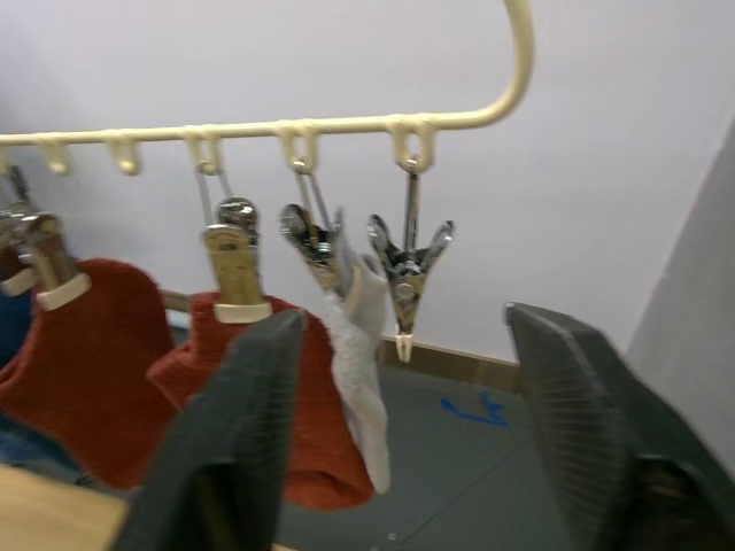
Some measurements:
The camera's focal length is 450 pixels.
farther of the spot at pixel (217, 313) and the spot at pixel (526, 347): spot at pixel (217, 313)
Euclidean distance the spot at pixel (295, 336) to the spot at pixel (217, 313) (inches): 5
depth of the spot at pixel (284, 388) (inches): 3
